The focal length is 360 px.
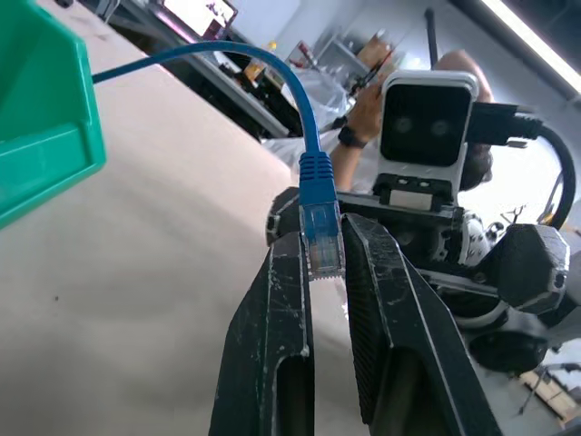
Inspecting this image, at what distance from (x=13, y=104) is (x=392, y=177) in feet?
0.65

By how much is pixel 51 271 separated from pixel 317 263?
5.17 inches

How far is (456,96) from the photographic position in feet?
0.54

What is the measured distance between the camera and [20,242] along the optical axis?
0.16 m

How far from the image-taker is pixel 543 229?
14.3 cm

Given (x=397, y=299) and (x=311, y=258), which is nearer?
(x=397, y=299)

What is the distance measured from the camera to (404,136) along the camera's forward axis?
7.25 inches

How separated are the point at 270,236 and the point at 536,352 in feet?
0.79

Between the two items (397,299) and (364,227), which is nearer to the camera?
(397,299)

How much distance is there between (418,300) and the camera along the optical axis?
0.214 ft

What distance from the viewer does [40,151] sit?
0.16 meters

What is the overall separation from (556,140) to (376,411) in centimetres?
16.7

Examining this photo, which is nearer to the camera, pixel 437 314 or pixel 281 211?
pixel 437 314

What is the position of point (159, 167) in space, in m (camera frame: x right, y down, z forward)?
(-0.116, -0.046, 0.316)

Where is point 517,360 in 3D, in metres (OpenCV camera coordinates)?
(0.183, 0.113, 0.284)

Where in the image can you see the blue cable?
(318, 194)

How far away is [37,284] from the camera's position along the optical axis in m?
0.15

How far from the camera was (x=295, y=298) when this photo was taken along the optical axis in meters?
0.07
